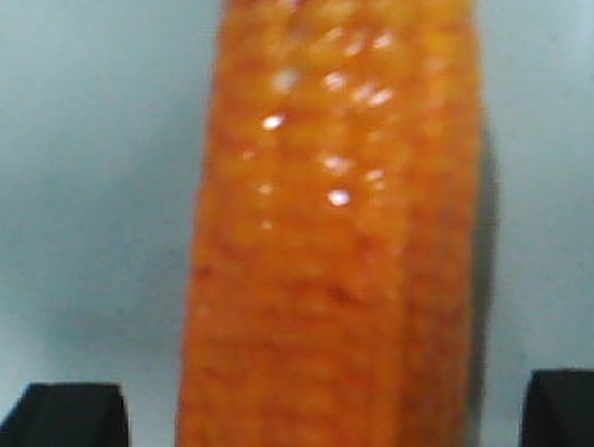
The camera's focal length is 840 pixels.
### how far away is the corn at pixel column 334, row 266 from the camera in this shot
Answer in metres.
Approximately 0.106 m.

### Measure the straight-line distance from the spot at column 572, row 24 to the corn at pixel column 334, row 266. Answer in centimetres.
About 6.3 cm.

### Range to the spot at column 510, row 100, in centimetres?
Roughly 13.9 cm.

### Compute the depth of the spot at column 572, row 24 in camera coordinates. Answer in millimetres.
136 mm, roughly.

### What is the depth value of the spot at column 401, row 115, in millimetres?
About 106 mm.

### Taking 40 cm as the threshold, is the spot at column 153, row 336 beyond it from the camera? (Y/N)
N

